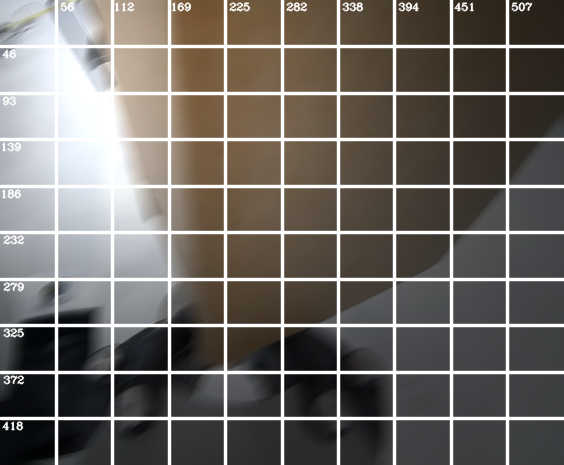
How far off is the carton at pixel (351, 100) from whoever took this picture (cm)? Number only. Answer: 3.6
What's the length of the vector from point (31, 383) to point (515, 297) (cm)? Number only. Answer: 82.4
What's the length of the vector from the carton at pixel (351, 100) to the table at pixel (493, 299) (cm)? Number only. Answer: 30.6
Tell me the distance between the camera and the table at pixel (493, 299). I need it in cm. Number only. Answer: 26.8
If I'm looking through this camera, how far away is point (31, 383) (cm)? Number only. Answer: 49.9
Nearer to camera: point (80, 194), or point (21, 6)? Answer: point (80, 194)
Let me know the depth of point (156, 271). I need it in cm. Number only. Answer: 29.0
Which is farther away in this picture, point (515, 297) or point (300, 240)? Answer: point (515, 297)
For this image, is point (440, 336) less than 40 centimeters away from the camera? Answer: yes
